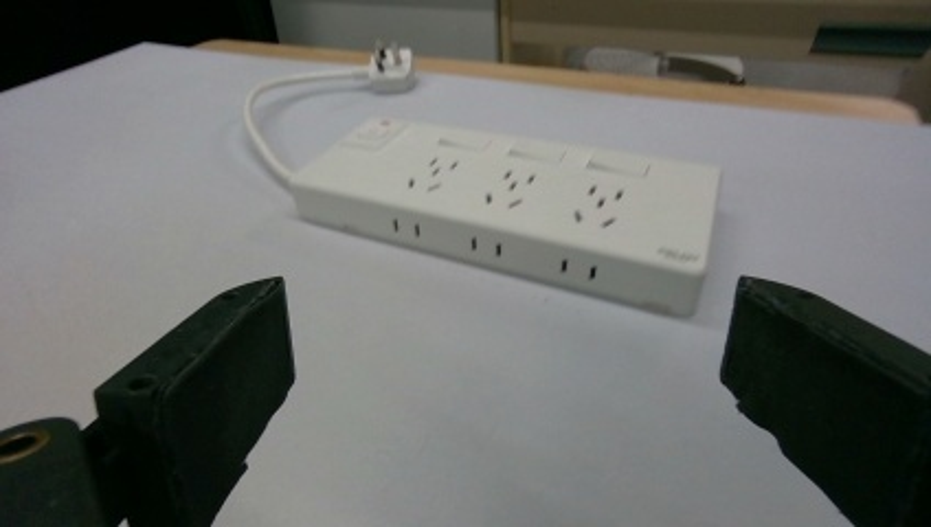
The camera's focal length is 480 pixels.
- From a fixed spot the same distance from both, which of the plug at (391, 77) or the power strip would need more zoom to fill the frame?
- the plug
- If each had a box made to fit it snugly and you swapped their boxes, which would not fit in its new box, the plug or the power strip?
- the power strip
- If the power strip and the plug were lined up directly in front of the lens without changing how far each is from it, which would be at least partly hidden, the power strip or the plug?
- the plug
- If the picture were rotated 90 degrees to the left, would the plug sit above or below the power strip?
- below
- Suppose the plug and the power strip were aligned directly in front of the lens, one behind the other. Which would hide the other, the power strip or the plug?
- the power strip
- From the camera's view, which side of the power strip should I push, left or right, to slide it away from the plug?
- left
